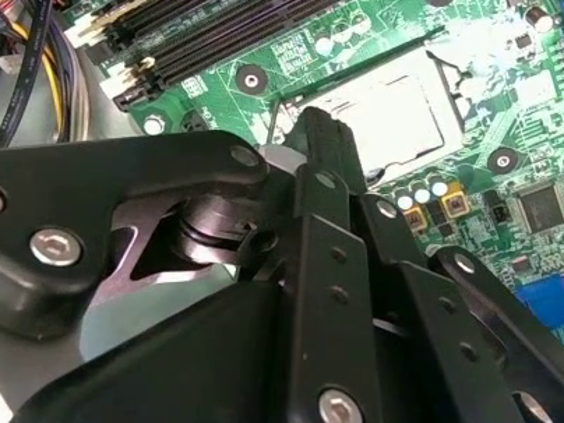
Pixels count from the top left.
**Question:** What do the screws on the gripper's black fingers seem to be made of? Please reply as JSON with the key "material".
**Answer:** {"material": "metal"}

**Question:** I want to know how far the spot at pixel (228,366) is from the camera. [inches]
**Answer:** Roughly 2.9 in.

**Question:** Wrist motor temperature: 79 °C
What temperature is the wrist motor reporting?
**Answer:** The wrist motor is reporting 79 °C.

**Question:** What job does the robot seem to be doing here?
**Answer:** Working on a computer motherboard's CPU socket

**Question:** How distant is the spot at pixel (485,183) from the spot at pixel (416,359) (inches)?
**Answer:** Roughly 6.3 in.

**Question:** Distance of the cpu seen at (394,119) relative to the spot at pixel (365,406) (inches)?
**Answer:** Roughly 6.2 in.

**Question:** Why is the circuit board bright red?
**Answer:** The circuit board is actually green, not red.

